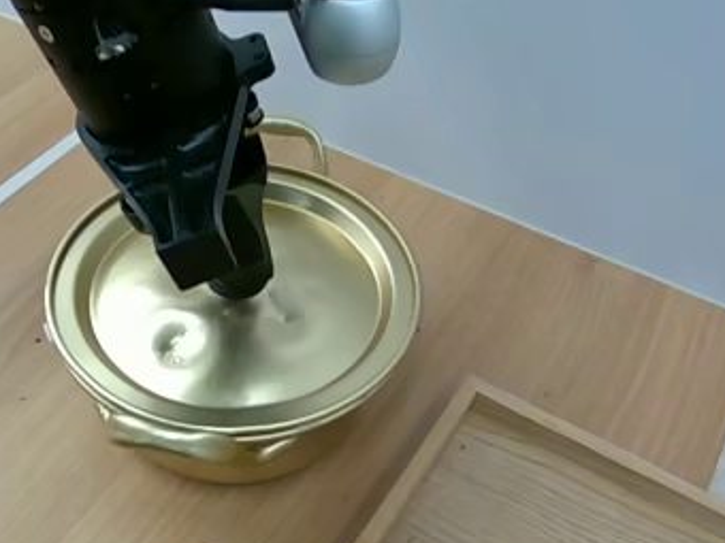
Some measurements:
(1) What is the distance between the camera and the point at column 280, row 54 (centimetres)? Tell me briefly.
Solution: Roughly 55.5 centimeters.
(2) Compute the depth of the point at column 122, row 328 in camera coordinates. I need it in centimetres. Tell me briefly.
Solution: Close to 36.0 centimeters.
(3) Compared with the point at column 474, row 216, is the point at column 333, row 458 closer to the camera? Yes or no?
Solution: yes
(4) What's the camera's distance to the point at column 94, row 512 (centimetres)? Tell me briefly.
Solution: Estimated at 36.8 centimeters.
